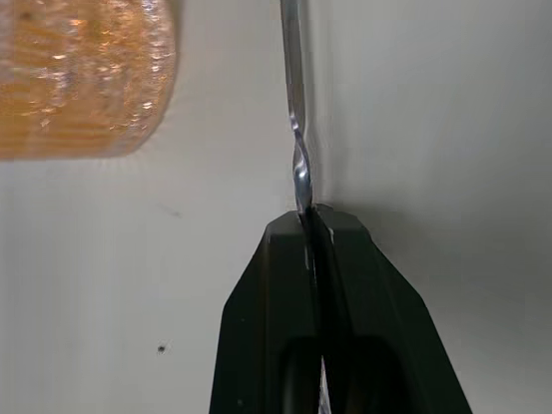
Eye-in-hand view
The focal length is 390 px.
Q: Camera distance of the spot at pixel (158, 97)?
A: Looks like 130 millimeters.
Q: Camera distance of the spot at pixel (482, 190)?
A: Looks like 88 millimeters.
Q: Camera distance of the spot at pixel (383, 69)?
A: Looks like 95 millimeters.
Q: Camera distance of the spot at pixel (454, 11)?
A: Looks like 86 millimeters.
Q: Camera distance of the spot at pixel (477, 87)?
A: Looks like 86 millimeters.
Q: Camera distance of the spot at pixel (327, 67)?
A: Looks like 101 millimeters.
